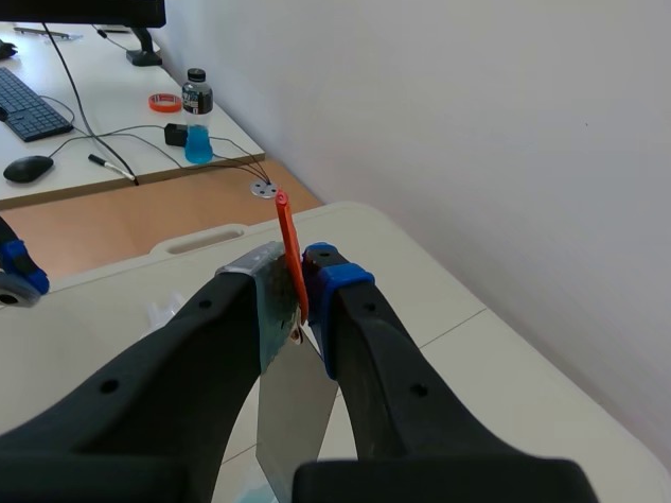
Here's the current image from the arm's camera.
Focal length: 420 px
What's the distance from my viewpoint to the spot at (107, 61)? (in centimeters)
138.7 cm
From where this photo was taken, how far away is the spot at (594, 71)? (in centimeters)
50.1 cm
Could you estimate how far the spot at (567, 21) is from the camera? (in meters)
0.509 m
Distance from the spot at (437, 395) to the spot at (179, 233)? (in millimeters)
869 mm
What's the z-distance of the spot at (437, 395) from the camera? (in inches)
2.6 in
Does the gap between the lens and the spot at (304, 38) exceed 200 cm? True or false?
false
